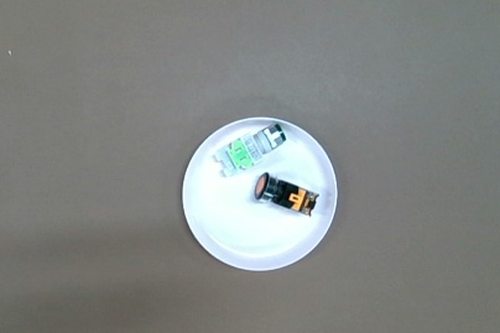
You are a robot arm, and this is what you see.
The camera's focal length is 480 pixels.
the white plate z distance from camera (mm) = 593
the white plate width, estimated (mm) = 184
